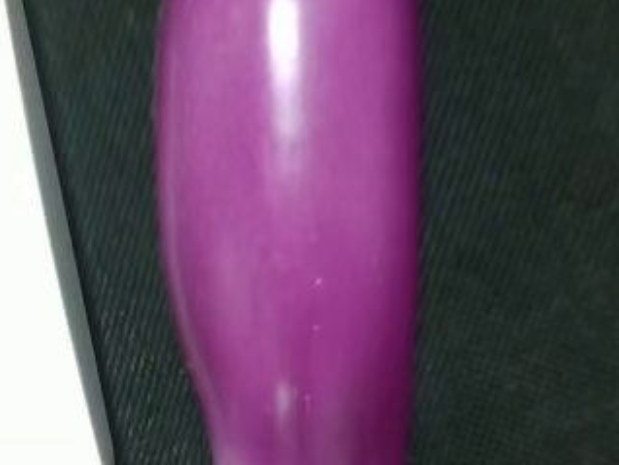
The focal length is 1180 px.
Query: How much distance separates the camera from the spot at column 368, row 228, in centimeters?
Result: Roughly 21.3 centimeters.
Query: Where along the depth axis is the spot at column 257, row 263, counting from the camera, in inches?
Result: Approximately 8.4 inches.
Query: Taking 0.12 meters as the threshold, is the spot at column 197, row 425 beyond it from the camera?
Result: Yep.
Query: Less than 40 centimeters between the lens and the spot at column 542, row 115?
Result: Yep.
